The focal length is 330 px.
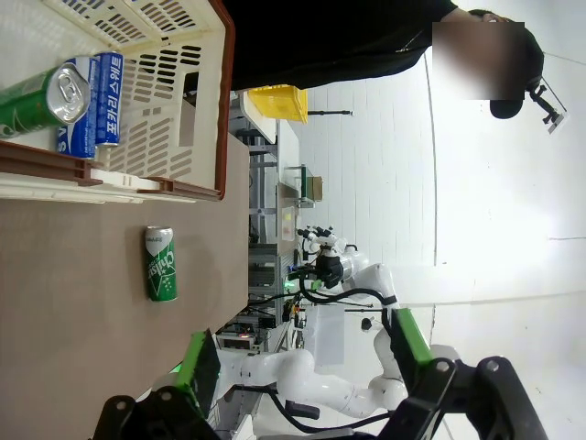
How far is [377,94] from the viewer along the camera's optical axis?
4419 millimetres

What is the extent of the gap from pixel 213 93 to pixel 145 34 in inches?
6.15

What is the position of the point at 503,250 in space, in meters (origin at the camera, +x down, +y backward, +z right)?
(0.357, -4.036, 2.957)

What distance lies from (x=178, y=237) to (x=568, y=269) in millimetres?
5395

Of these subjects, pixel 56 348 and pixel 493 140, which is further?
pixel 493 140

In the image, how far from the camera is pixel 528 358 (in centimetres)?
389.1

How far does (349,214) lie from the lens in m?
4.545

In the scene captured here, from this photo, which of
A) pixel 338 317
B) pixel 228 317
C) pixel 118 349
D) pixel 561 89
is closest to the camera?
pixel 118 349

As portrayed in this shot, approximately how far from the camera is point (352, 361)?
421.7cm

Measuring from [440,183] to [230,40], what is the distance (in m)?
4.407

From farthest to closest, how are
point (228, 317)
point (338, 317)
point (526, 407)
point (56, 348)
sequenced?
point (338, 317), point (228, 317), point (56, 348), point (526, 407)

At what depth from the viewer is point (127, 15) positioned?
336 mm

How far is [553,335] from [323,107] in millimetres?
4984

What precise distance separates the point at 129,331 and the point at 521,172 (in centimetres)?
503.0

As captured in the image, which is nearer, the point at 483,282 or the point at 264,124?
the point at 264,124

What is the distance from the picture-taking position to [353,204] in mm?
4526

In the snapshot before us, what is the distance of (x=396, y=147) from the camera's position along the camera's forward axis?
14.371ft

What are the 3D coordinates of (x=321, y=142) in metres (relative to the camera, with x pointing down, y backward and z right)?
(-1.173, -4.605, 0.404)

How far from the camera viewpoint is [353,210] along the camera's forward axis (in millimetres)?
4528

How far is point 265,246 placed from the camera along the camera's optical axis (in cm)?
328.6

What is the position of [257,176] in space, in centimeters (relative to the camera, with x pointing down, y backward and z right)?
(-58.8, -395.4, -42.8)

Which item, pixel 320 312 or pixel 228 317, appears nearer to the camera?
pixel 228 317

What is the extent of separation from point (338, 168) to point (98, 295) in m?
4.326
